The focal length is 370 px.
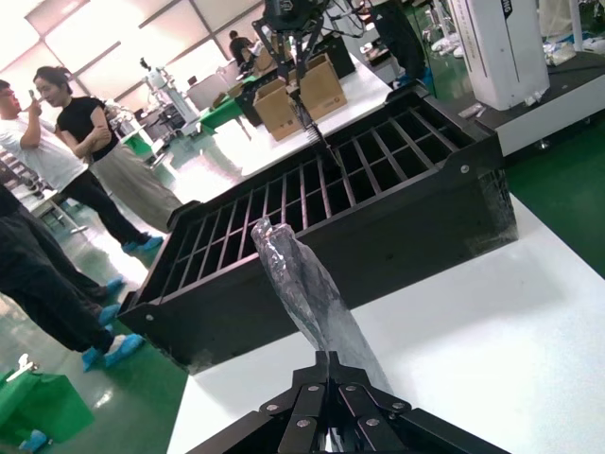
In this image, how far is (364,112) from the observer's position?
117.9 centimetres

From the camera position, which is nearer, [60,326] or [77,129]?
[60,326]

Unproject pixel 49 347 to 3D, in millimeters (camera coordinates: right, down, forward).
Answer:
(-1923, 936, 2808)

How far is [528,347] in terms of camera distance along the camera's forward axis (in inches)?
15.20

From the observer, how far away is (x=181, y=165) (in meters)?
5.513

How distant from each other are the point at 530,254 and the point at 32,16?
8444 millimetres

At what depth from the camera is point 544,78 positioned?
5.009 feet

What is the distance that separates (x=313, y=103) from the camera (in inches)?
52.65

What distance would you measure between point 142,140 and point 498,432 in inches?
274.67

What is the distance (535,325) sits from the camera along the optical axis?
40.0 cm

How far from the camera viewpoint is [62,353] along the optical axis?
8.638 ft

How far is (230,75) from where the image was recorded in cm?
706.2

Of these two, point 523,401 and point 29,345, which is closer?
point 523,401

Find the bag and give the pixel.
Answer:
(302, 281)

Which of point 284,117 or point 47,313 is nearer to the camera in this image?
point 284,117

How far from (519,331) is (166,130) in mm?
7823

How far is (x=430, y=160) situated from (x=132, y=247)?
3.305 m

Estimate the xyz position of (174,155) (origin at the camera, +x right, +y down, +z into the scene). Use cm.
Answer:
(-222.2, -122.6, 651.2)
